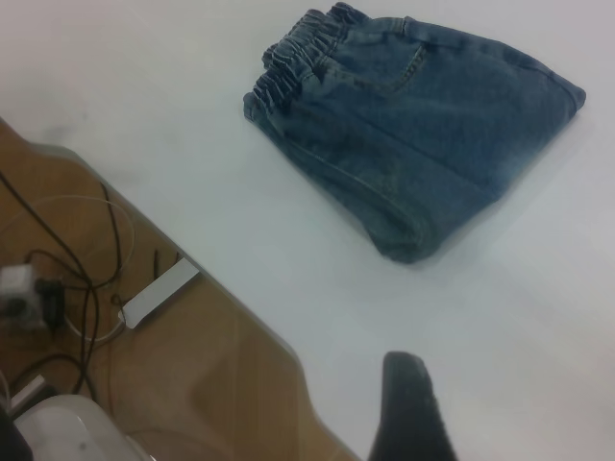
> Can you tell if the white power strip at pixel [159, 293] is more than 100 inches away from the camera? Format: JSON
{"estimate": false}
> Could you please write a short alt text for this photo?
A folded blue denim garment lies on a white table, with cables and a white strip on the brown floor below.
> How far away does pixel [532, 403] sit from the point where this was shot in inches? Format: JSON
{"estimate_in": 16.7}
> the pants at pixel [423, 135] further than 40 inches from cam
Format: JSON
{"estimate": false}
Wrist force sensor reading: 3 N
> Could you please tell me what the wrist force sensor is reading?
The wrist force sensor is reading 3 N.
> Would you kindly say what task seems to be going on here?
Possibly folding or handling clothing
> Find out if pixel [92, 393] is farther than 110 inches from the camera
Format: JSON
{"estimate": false}
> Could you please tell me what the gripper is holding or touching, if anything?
Nothing, as far as can be seen
